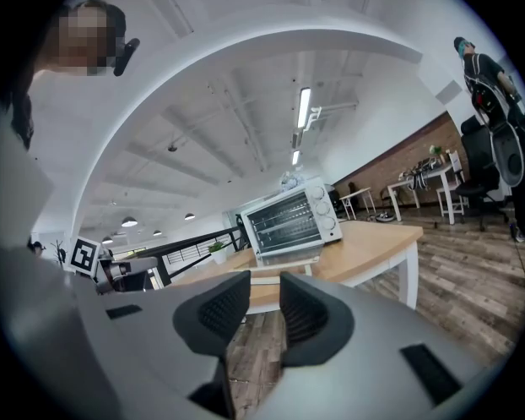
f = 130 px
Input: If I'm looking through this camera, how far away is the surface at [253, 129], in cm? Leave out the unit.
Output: 320
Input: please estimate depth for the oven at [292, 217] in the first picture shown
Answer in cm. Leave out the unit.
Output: 55
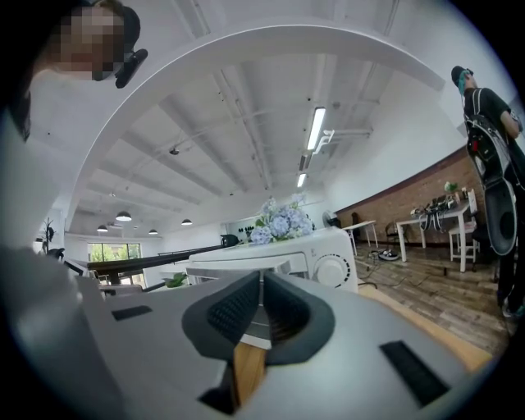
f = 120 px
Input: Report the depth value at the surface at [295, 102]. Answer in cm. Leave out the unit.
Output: 208
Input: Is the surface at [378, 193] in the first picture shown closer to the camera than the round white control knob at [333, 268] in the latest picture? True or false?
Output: false
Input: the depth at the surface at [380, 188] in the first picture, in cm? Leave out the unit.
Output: 288
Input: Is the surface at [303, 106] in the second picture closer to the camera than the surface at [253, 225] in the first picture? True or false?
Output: false
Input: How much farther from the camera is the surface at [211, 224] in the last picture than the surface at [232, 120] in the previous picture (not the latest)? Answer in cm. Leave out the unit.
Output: 324
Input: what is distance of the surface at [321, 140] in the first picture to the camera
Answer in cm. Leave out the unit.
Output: 448
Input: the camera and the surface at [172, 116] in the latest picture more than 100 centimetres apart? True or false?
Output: true
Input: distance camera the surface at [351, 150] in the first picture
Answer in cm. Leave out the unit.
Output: 345
